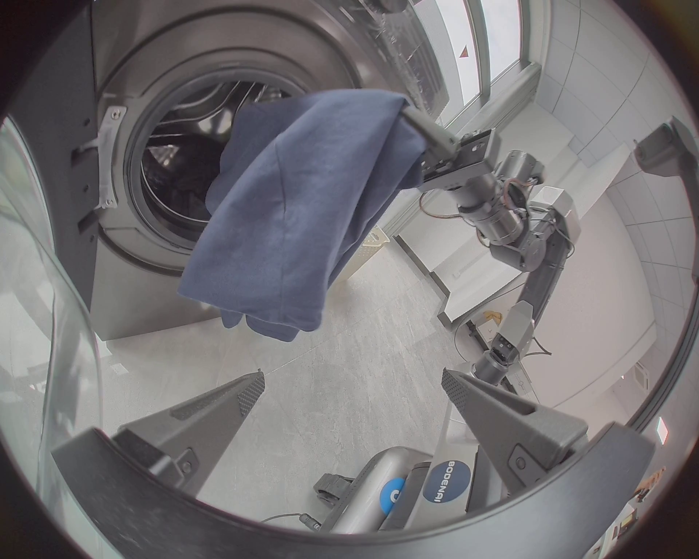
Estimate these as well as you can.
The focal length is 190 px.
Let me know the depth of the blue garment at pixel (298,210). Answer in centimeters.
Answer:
13.4
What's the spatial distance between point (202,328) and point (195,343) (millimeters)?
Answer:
53
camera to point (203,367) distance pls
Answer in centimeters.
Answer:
40.5
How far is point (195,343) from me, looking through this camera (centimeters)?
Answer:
42.6
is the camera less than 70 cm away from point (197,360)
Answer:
Yes.
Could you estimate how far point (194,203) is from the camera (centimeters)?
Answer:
34.5
